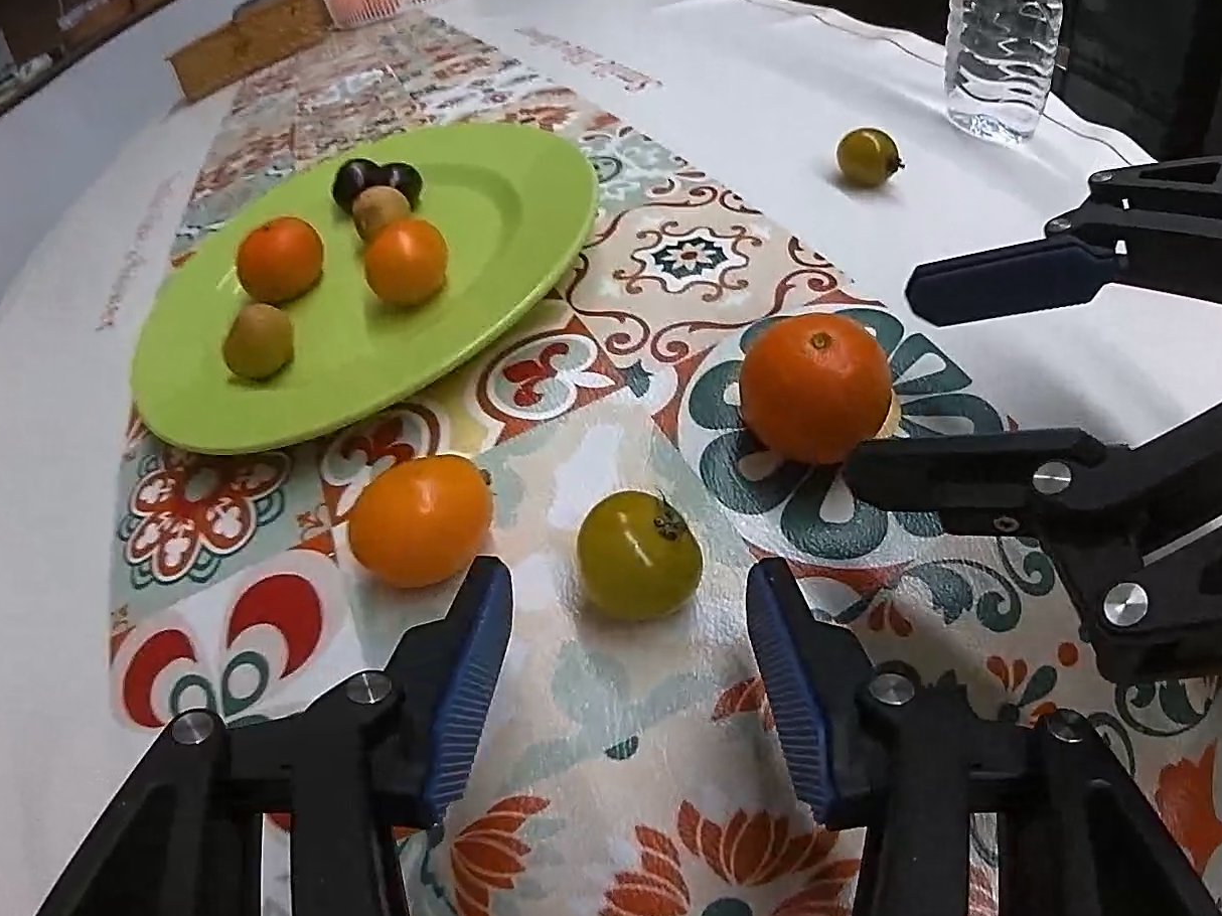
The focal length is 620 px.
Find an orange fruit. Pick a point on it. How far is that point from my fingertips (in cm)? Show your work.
Where the fingertips would meet: at (626, 575), depth: about 13.1 cm
Orange fruit: at (816, 377), depth: about 14.0 cm
Forward = object depth - fingertip depth = 14.0 - 13.1 = 0.9 cm
Right of the fingertips: about 4.4 cm
Down from the fingertips: about -4.3 cm
Total distance = sqrt(forward^2 + right^2 + down^2) = sqrt(0.9^2 + 4.4^2 + (-4.3)^2) = 6.2 cm
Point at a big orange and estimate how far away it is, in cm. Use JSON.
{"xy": [280, 255], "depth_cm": 22.0}
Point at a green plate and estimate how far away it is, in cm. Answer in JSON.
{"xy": [509, 195], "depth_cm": 25.5}
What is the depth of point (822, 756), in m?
0.069
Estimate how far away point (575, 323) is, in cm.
20.8
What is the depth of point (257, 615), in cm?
14.7
